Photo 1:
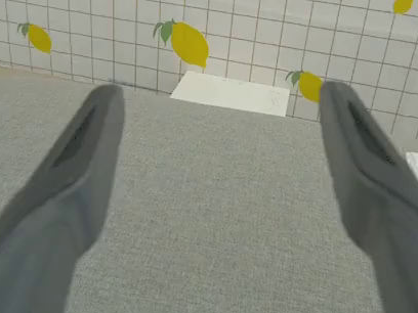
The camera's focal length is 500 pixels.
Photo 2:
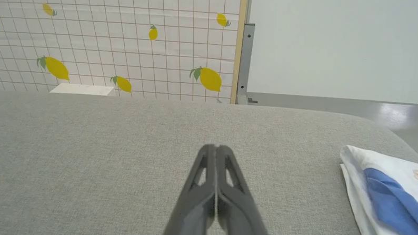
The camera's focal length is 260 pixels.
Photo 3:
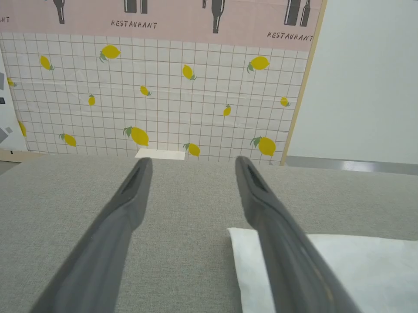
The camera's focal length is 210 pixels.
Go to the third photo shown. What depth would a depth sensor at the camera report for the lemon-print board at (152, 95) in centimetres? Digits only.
90.7
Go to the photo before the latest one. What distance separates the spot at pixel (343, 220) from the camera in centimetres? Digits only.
27.7
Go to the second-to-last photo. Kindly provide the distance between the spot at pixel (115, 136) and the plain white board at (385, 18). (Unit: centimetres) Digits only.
109.5
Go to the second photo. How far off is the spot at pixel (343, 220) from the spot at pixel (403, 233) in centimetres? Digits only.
5.7
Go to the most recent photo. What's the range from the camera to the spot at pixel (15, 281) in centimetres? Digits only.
19.5
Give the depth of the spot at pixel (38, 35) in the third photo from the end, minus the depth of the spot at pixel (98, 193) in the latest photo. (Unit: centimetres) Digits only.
76.7
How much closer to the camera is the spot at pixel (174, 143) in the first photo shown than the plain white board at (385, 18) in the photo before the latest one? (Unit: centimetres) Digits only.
54.9
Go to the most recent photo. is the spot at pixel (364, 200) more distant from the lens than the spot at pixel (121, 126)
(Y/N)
N
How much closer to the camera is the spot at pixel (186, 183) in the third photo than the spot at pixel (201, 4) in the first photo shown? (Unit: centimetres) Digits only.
58.3
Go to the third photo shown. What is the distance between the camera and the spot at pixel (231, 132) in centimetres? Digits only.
100.6
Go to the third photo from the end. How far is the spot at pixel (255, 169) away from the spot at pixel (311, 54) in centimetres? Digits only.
63.0
